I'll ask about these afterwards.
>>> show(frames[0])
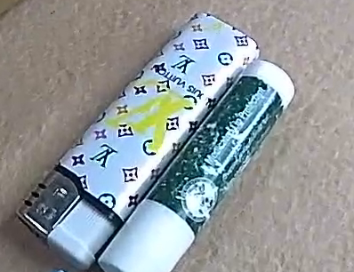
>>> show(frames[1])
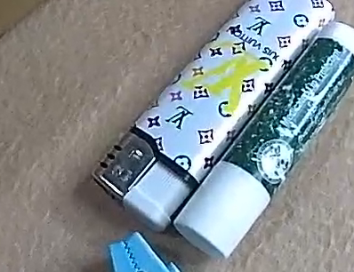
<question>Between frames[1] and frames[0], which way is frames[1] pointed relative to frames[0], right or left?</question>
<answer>left</answer>
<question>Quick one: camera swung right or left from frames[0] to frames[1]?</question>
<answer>left</answer>
